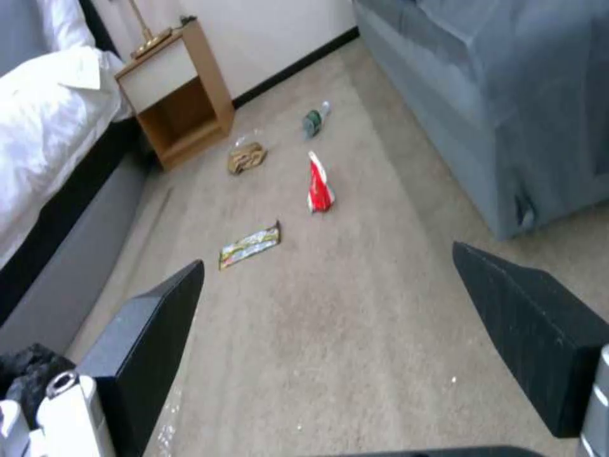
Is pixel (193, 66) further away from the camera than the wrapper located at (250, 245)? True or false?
True
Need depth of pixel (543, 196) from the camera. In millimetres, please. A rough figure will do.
462 mm
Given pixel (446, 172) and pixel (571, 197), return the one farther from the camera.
Pixel (446, 172)
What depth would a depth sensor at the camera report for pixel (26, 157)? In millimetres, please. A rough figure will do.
1007 mm
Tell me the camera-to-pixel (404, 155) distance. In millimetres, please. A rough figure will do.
901 mm
